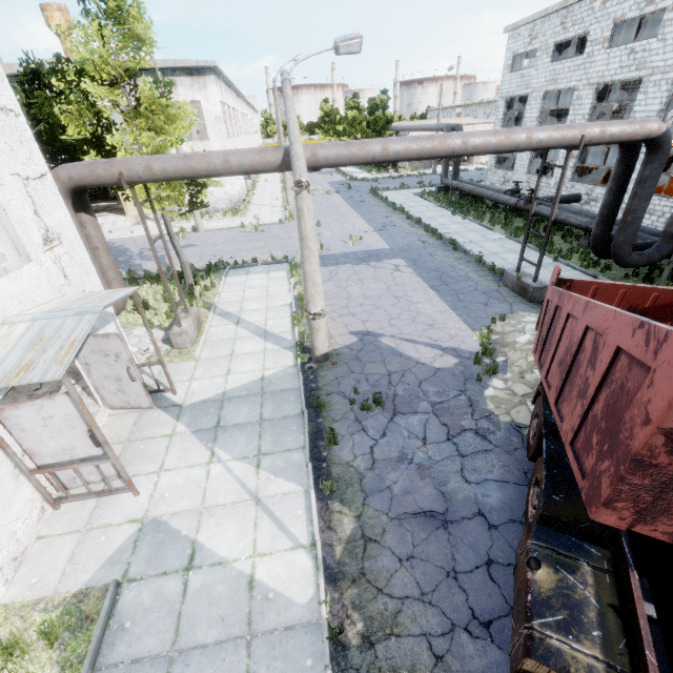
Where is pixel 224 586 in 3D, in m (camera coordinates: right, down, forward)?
(-1.69, 3.76, 5.07)

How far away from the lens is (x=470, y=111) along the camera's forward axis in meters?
71.8

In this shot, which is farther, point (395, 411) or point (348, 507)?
point (395, 411)

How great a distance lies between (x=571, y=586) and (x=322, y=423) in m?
5.08

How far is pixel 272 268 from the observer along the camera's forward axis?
16.6 meters

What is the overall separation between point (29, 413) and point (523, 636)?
748 centimetres

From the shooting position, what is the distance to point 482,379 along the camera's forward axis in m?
8.54

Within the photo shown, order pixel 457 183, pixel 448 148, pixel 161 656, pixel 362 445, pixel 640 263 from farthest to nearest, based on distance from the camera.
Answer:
pixel 457 183
pixel 640 263
pixel 448 148
pixel 362 445
pixel 161 656

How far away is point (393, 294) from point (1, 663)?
12.6 meters

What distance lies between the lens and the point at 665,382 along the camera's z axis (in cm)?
184

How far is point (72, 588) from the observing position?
5.17 meters

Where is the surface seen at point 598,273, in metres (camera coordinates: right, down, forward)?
(10.73, -2.56, 13.77)

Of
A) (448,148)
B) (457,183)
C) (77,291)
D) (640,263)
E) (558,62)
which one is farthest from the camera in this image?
(457,183)

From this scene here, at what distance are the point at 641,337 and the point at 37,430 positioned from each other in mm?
8140

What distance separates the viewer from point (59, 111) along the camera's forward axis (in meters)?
10.7

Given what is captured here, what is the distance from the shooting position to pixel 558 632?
3238 mm

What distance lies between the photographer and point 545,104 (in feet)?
78.5

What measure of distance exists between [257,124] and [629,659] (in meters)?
90.5

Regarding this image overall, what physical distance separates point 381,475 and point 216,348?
6725 millimetres

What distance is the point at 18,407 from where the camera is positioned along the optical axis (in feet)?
18.0

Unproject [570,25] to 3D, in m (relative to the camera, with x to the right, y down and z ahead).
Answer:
(14.12, -18.76, 20.31)

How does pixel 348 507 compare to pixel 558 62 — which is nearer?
pixel 348 507

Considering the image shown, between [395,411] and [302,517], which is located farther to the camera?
[395,411]
